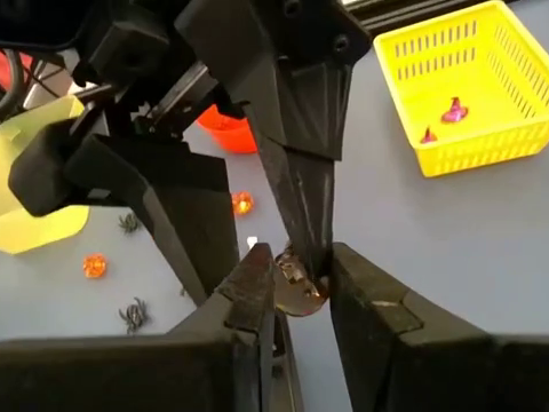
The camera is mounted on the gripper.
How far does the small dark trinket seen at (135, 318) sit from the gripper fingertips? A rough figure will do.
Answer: 27 cm
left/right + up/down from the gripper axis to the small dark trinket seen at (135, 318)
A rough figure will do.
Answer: 13 cm left, 16 cm down
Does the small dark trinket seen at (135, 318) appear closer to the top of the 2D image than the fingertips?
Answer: no
